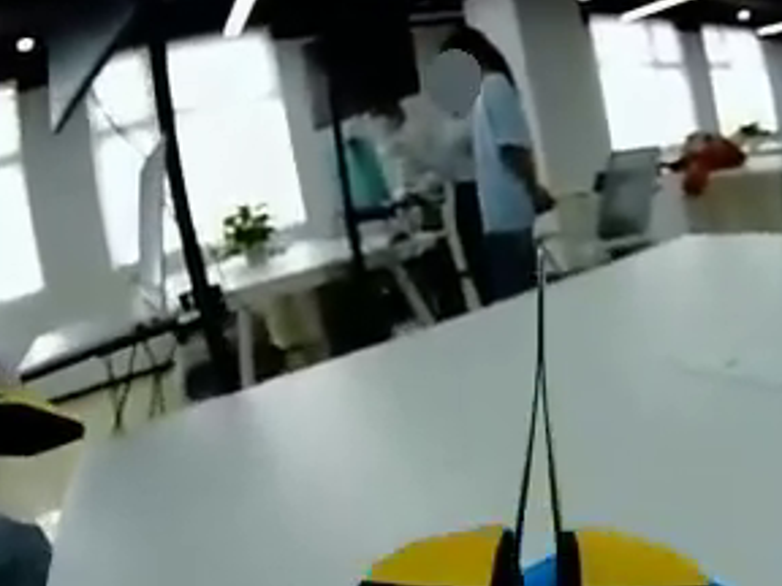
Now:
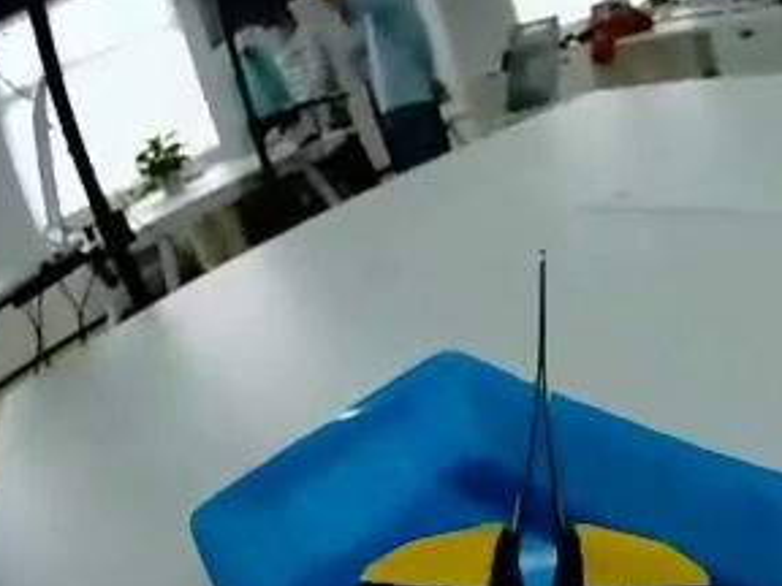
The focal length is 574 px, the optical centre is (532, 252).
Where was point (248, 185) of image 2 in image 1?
[334, 273]
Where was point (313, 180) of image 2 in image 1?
[400, 280]
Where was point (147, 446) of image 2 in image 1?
[242, 538]
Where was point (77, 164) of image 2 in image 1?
[181, 234]
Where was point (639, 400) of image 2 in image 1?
[732, 572]
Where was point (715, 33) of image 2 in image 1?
out of view
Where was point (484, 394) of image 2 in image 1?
hidden
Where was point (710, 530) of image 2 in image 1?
out of view
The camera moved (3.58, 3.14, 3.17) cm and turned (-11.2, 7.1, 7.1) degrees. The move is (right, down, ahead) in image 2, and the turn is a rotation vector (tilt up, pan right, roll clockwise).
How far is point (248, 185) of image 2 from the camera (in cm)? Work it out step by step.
Match in image 1: (334, 273)
Lens distortion: too large to triangulate
Depth by eye ≈ 186.5 cm
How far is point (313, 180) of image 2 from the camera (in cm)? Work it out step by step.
Match in image 1: (400, 280)
Lens distortion: too large to triangulate
Depth by eye ≈ 213.7 cm
